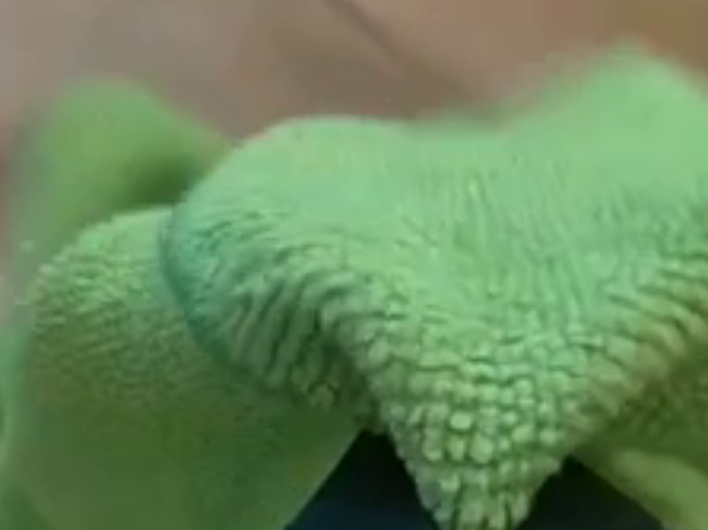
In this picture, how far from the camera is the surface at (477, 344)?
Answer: 90 millimetres.
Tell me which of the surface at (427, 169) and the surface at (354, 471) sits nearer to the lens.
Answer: The surface at (354, 471).
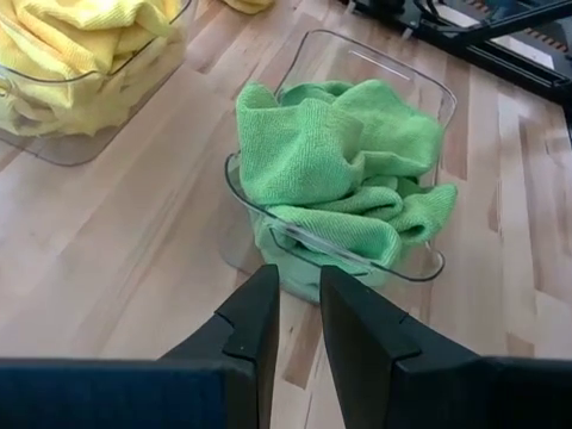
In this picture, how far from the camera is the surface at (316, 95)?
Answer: 361 millimetres.
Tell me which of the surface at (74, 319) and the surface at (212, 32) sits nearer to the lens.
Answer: The surface at (74, 319).
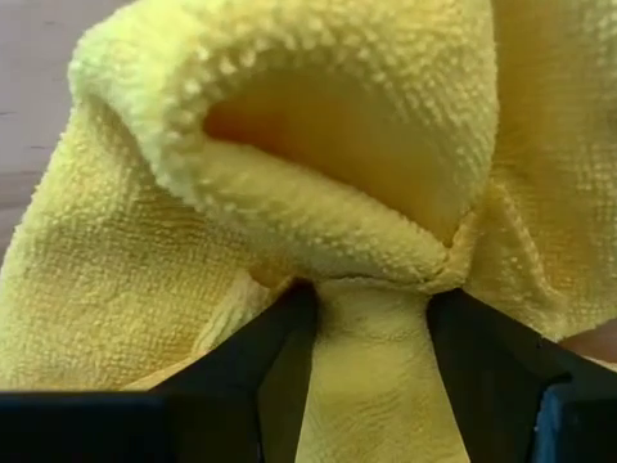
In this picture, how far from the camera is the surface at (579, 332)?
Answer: 97 millimetres.
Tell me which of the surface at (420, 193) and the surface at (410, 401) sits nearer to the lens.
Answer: The surface at (420, 193).
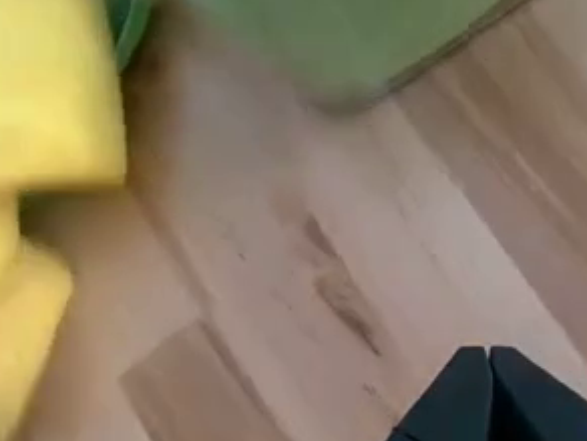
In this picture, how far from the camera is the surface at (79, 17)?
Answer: 239 millimetres.
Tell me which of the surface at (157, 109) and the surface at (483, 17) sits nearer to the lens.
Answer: The surface at (483, 17).
